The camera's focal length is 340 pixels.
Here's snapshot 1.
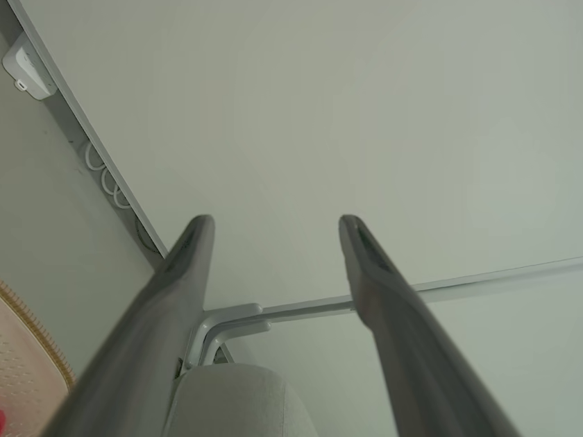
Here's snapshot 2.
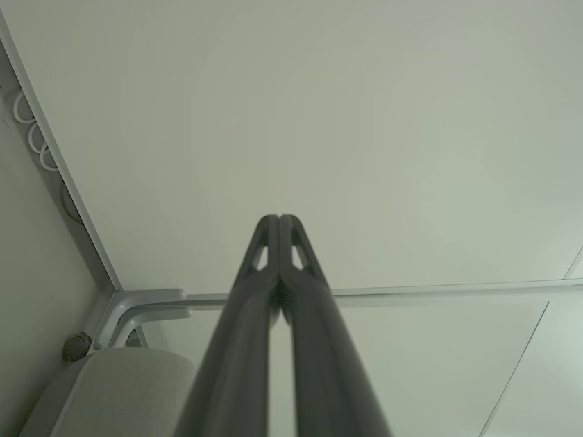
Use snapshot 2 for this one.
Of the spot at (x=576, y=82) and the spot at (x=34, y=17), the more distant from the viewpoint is the spot at (x=576, y=82).
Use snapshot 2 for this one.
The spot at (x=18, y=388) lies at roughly 0.630 meters from the camera.
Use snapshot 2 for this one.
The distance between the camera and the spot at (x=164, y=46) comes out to 0.538 meters.
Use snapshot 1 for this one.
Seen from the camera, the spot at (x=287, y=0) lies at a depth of 0.509 meters.
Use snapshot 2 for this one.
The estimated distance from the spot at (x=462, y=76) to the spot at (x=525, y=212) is 0.372 meters.
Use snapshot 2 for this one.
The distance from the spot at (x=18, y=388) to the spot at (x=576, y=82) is 1.172 meters.
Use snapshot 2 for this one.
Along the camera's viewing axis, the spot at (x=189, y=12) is 0.510 meters out.
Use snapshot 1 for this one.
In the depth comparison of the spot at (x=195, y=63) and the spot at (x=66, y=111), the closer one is the spot at (x=195, y=63).
